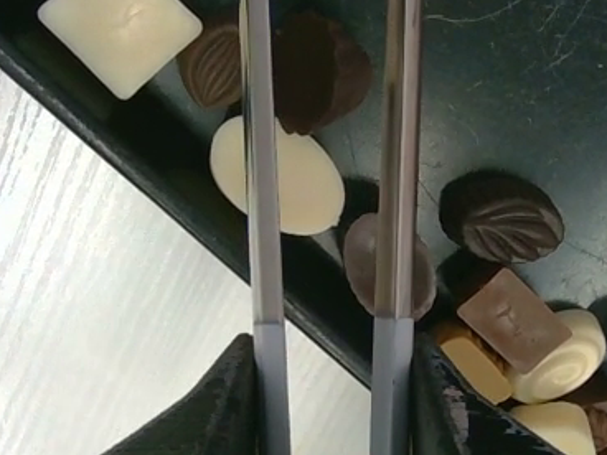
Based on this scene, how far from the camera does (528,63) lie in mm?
201

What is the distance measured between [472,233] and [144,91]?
0.10 m

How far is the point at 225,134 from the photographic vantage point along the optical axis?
7.29 inches

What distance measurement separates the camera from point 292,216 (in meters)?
0.19

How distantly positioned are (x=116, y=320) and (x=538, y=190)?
134mm

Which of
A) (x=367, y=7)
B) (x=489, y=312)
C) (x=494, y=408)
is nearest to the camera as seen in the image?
(x=494, y=408)

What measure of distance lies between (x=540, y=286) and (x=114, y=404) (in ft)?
0.47

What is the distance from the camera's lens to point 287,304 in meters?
0.20

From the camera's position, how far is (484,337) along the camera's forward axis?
217mm

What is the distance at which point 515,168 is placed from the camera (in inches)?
8.38

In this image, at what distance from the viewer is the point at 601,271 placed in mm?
230

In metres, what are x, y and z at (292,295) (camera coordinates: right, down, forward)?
(-0.003, 0.019, 0.197)

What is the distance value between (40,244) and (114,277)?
2.3 centimetres

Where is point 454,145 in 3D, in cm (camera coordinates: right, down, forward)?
(4.4, -2.4, 20.8)

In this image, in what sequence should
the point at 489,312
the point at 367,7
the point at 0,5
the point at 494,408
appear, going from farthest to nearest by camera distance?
the point at 489,312
the point at 367,7
the point at 0,5
the point at 494,408

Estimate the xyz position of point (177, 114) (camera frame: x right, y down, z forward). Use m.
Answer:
(-0.033, -0.030, 0.193)

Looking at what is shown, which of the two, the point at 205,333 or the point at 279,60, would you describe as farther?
the point at 205,333

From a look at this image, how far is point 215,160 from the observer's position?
18.6 cm

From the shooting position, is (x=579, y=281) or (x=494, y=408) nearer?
(x=494, y=408)

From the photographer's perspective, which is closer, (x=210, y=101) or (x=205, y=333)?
(x=210, y=101)

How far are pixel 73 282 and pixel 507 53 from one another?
0.14 m

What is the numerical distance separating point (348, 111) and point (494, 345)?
0.290 feet

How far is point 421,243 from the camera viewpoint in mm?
209
